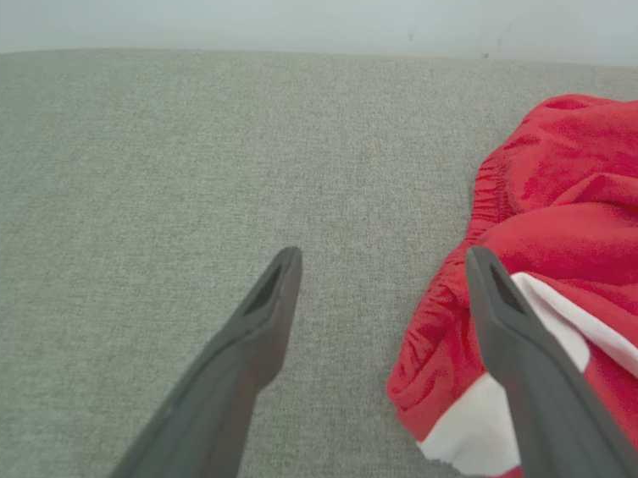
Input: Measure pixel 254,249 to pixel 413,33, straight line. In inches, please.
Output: About 13.7 in.
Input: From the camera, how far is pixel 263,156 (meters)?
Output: That's 0.221 m.
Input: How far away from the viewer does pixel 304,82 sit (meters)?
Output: About 0.266 m.
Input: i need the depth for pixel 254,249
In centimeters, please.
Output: The camera is 18.7 cm from pixel 254,249.
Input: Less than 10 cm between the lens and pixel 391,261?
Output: Nope.
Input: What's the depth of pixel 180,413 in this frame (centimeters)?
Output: Close to 6.8 cm.
